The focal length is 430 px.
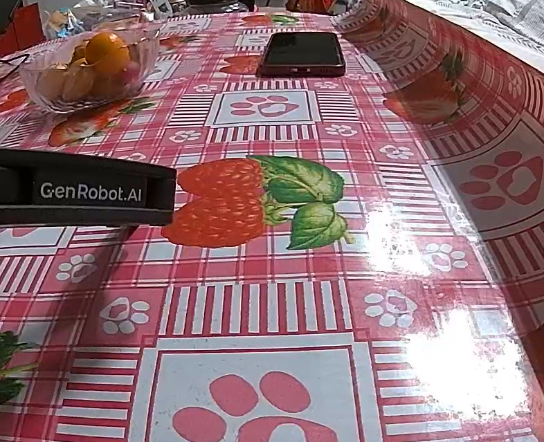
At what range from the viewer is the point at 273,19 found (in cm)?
59.7

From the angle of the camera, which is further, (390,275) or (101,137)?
(101,137)

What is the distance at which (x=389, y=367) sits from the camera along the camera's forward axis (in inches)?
4.94

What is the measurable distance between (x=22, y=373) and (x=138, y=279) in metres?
0.058

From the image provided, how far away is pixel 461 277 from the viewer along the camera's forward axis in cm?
15.7

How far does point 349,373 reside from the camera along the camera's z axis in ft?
0.409

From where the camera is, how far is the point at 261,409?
0.116m

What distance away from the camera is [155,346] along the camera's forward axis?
136mm

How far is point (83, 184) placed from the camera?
11.2 centimetres

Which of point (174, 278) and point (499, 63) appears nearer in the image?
point (174, 278)

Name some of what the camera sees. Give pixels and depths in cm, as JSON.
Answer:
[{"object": "bowl", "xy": [46, 94], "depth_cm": 30.7}]

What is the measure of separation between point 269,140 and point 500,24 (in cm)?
177.5

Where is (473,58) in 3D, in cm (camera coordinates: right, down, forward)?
(13.3, -12.1, 25.8)

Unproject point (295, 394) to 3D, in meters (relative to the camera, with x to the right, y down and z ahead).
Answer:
(0.007, 0.051, 0.119)

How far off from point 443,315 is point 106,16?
1.089 m

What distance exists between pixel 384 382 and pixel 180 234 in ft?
0.354

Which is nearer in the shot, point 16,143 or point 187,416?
point 187,416

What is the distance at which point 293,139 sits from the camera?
256mm
